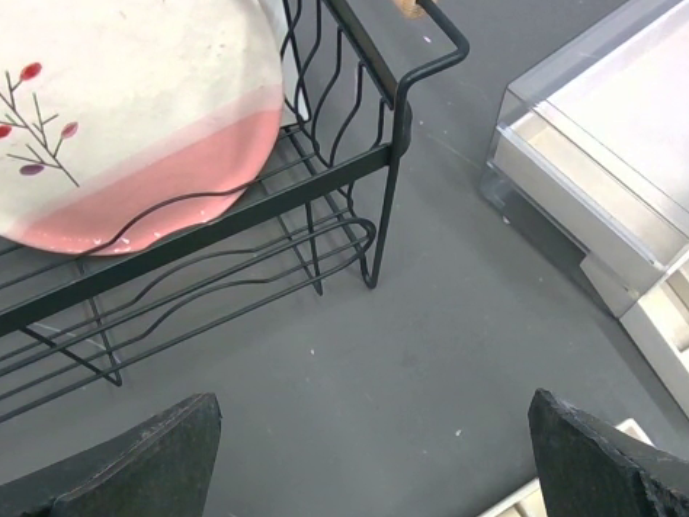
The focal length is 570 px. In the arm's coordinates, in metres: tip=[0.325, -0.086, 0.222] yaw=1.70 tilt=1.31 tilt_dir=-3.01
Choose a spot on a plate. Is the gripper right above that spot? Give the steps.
Plate: pixel (61, 109)
Going straight down, the gripper lands at: (383, 513)
Error right in the image: about -0.176 m
Error up in the image: about 0.200 m
Image right, in the arm's axes = (cos(yaw), sin(yaw)) = (cos(1.70), sin(1.70)) = (-0.129, 0.992)
Image up, in the arm's axes = (-sin(yaw), cos(yaw)) = (-0.992, -0.129)
Move = error right * image right + error up * image up = -0.176 * (-0.129, 0.992) + 0.200 * (-0.992, -0.129) = (-0.176, -0.200) m
Target = tip + move = (0.325, -0.086) + (-0.176, -0.200) = (0.149, -0.286) m
Distance to move = sqrt((-0.176)^2 + (-0.200)^2) = 0.266 m
Lined up (within 0.02 m)? 0.266 >= 0.02, so no
